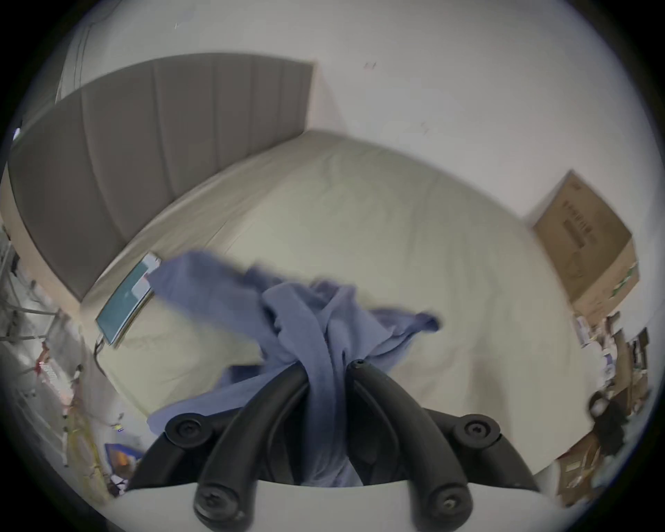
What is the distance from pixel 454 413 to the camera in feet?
0.627

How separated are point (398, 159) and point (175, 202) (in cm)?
85.5

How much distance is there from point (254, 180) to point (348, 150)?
1.456 ft

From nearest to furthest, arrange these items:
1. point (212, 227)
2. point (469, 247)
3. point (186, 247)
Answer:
point (186, 247) < point (212, 227) < point (469, 247)

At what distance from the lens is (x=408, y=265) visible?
1.153 ft

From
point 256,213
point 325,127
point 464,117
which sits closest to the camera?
point 256,213

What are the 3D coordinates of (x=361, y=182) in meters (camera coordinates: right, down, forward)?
(0.080, -0.242, 0.528)

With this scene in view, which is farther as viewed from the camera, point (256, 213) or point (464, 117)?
point (464, 117)

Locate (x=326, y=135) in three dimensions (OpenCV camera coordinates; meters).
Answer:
(-0.031, -0.647, 0.835)

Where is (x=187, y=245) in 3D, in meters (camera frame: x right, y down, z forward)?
(-0.263, -0.038, 0.292)

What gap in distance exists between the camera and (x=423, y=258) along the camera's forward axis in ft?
1.216

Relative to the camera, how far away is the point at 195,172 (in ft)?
1.248

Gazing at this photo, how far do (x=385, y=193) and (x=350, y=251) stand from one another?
10.71 inches

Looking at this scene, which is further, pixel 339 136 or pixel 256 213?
pixel 339 136

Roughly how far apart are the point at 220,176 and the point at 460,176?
1.080 metres

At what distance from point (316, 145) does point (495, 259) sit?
75.3 centimetres

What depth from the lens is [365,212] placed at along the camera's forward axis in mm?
431

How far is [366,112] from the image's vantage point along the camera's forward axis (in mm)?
763

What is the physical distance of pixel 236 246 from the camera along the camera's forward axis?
1.021 ft

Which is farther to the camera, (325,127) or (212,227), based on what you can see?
(325,127)

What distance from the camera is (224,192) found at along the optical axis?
16.12 inches

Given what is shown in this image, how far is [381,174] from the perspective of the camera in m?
0.602

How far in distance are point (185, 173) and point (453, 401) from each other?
2.258ft
